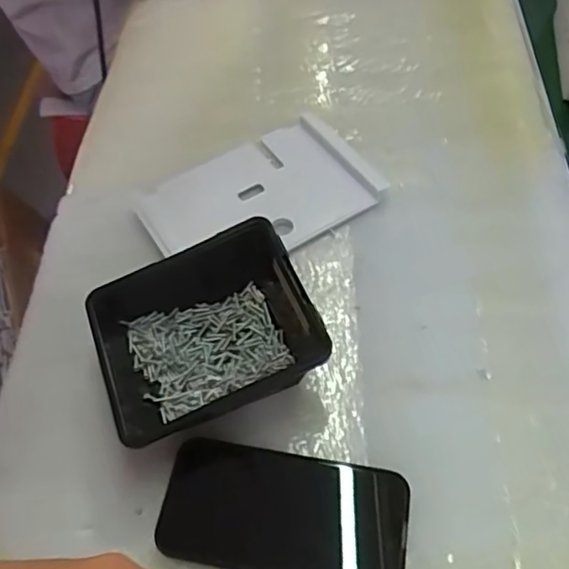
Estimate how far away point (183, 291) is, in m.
0.377
